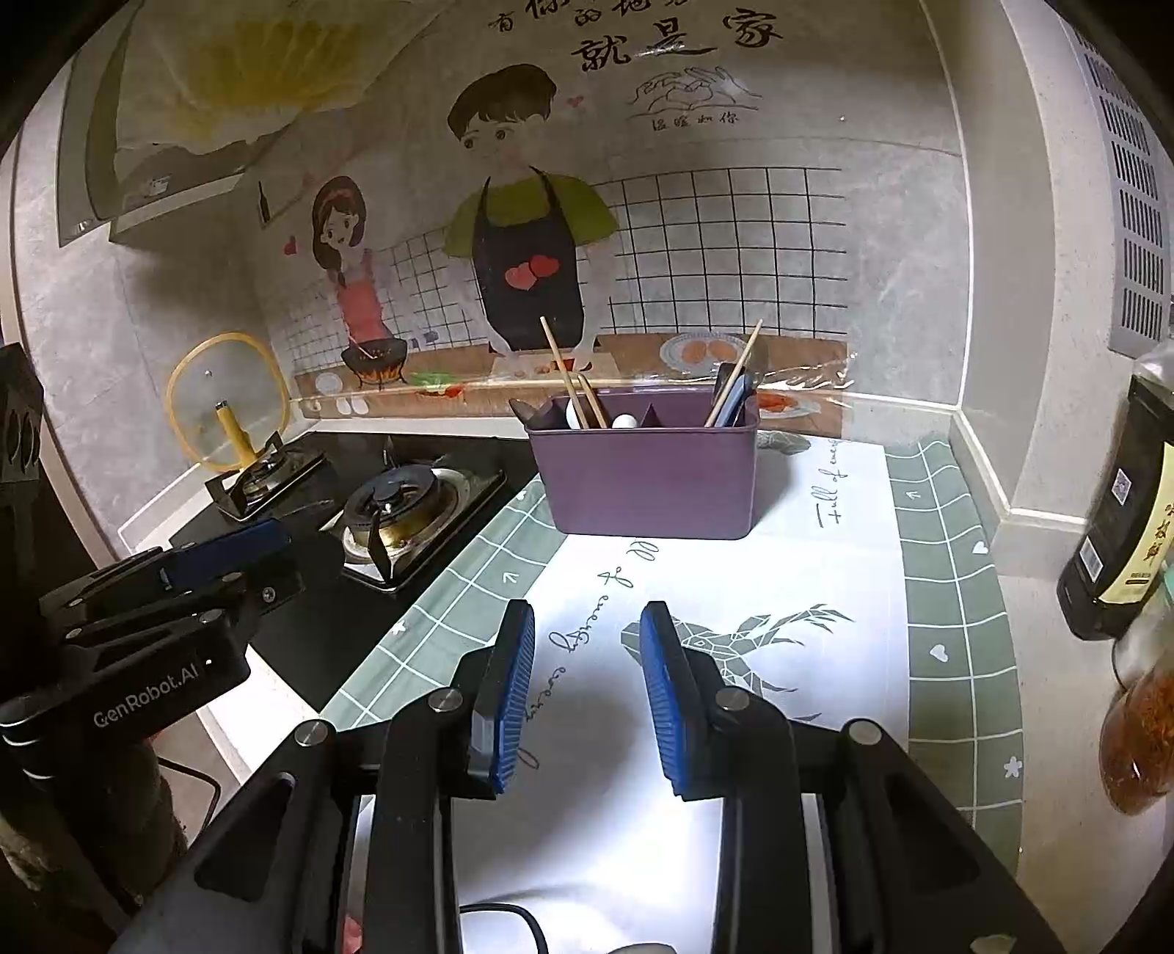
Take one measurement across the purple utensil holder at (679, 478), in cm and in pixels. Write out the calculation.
Real size ≈ 18.0 cm
Opposite edges: (535, 457), (754, 464)
Size in pixels = √((754 − 535)² + (464 − 457)²) = 219 px
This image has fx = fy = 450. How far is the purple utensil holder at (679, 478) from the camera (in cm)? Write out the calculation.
Distance = focal length × real size / size in pixels = 450 × 18.0 / 219 = 37.0 cm
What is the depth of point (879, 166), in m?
0.282
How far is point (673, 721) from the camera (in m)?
0.076
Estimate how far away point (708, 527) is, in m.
0.370
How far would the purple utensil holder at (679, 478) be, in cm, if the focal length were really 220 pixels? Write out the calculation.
Distance = focal length × real size / size in pixels = 220 × 18.0 / 219 = 18.1 cm
